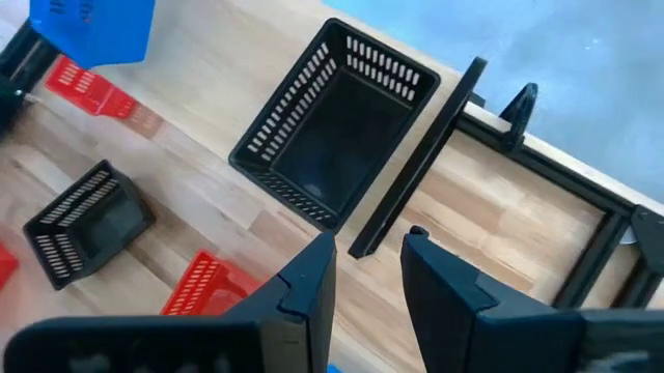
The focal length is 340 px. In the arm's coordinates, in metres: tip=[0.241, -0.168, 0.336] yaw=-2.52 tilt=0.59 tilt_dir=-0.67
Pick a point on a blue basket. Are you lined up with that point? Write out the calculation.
Blue basket: at (98, 29)
Going straight down, the gripper lands at: (392, 254)
Error right in the image ≈ -0.267 m
Error up in the image ≈ 0.207 m
Image right, in the arm's axes = (cos(yaw), sin(yaw)) = (cos(-2.52), sin(-2.52)) = (-0.813, -0.582)
Image up, in the arm's axes = (-sin(yaw), cos(yaw)) = (0.582, -0.813)
Move = error right × image right + error up × image up = -0.267 × (-0.813, -0.582) + 0.207 × (0.582, -0.813) = (0.338, -0.013) m
Goal = tip + move = (0.241, -0.168) + (0.338, -0.013) = (0.579, -0.181) m
Distance to move = √(0.338² + (-0.013)²) = 0.338 m
Lined up (within 0.02 m)? 0.338 ≥ 0.02, so no
